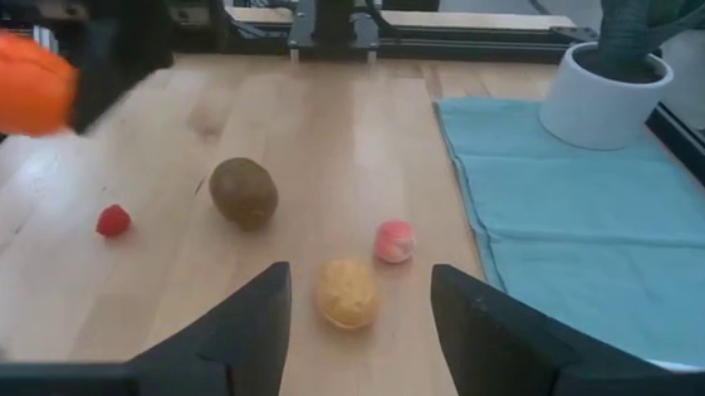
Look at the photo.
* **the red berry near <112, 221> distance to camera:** 33.2 centimetres
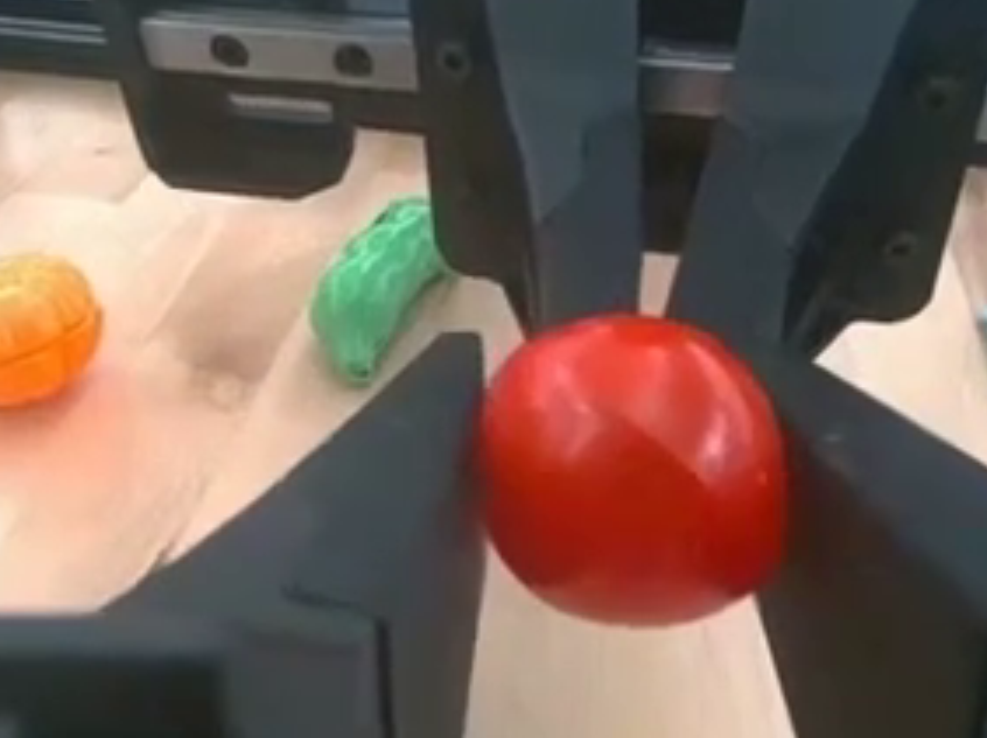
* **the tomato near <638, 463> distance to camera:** 8.5 centimetres
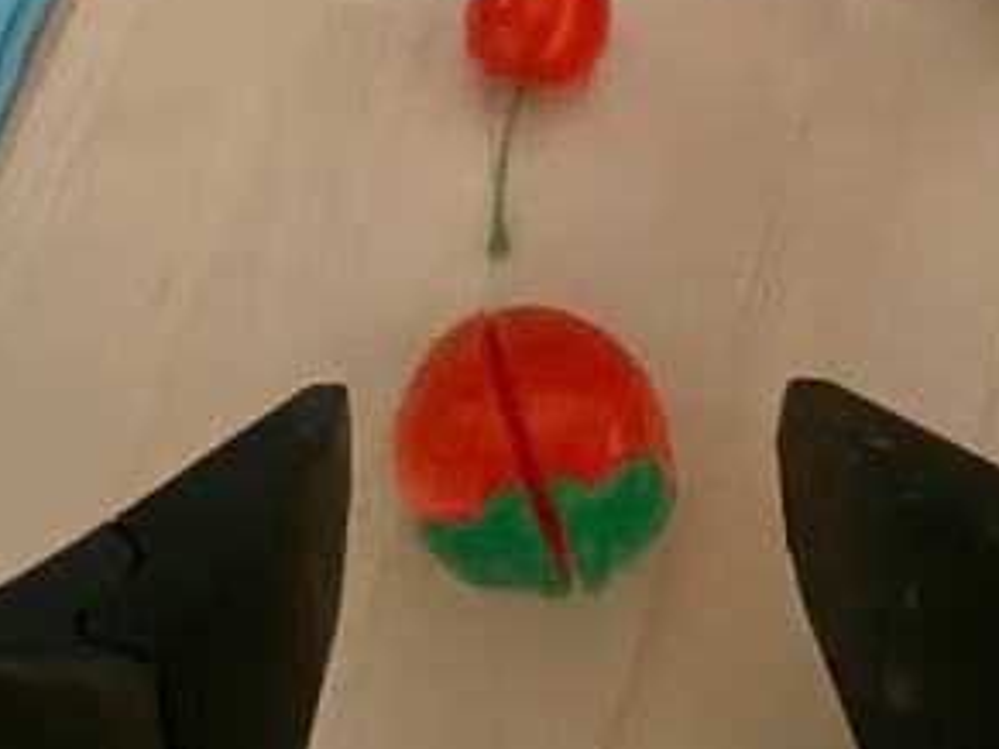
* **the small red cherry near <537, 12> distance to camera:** 19.1 centimetres
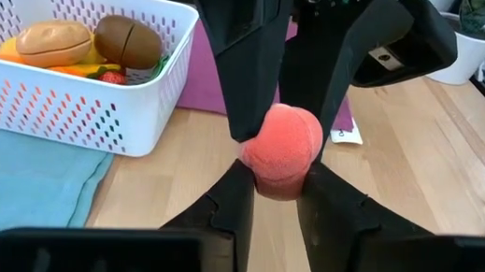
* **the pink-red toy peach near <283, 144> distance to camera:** 9.0 centimetres
